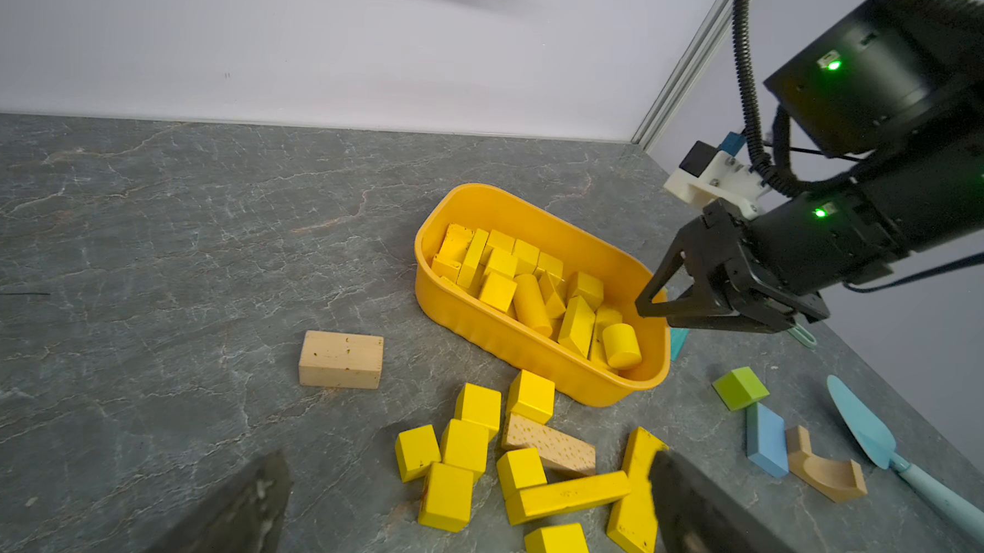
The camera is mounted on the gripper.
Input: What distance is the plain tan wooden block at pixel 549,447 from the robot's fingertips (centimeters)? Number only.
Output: 22.7
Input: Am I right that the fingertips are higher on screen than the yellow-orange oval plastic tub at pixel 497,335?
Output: no
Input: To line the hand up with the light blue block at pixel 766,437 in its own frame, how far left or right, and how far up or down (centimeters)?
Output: right: 29.4; down: 21.1
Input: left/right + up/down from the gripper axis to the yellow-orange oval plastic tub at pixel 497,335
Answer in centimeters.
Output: right: 3.4; down: 10.7
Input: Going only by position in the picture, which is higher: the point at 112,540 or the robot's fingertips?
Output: the robot's fingertips
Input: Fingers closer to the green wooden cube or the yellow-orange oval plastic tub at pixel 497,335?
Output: yellow-orange oval plastic tub
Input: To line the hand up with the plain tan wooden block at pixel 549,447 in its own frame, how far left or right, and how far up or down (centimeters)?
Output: right: 7.1; down: 16.4
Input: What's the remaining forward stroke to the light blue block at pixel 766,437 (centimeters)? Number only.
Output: 18.5
